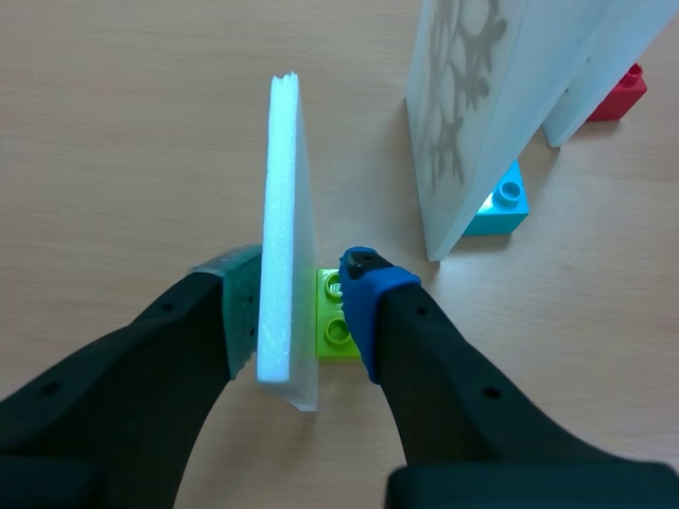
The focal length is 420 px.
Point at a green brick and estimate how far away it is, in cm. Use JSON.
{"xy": [335, 319], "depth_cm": 15.5}
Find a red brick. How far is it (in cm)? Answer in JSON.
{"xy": [621, 94], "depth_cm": 18.0}
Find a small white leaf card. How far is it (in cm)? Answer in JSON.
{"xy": [283, 233], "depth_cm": 7.8}
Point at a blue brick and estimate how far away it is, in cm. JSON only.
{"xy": [499, 207], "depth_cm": 16.1}
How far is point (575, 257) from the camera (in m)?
0.173
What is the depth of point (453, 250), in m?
0.176
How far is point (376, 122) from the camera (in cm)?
20.1
